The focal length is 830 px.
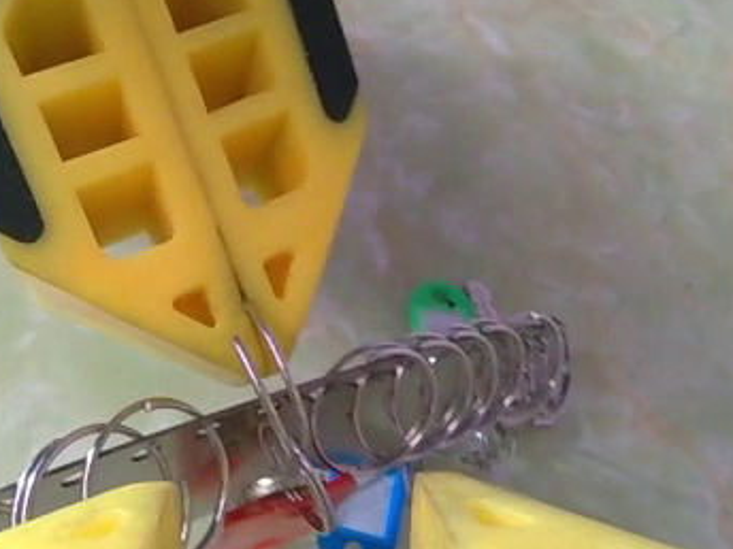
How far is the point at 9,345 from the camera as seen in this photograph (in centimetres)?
25.5

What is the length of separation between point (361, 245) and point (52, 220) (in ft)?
0.651

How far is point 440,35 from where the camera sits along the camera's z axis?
1.157 ft

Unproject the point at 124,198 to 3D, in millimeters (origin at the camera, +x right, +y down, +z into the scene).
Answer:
(-32, -10, 106)

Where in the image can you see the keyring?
(446, 384)

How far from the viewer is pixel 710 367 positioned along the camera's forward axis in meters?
0.284

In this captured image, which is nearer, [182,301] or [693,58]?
[182,301]

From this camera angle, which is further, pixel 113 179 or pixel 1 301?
pixel 1 301

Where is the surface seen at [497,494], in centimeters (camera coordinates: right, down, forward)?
(1.3, 2.2, 8.9)

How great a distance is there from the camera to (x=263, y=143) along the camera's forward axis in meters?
0.113

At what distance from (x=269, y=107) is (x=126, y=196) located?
2.2 centimetres

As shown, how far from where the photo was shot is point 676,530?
254 mm

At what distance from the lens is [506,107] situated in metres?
0.335

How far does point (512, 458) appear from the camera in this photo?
0.259 meters

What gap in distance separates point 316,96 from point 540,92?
248 mm

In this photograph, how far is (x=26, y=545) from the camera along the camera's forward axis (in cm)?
7.5

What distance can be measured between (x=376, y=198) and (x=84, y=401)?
0.404ft

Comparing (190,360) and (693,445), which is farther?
(693,445)
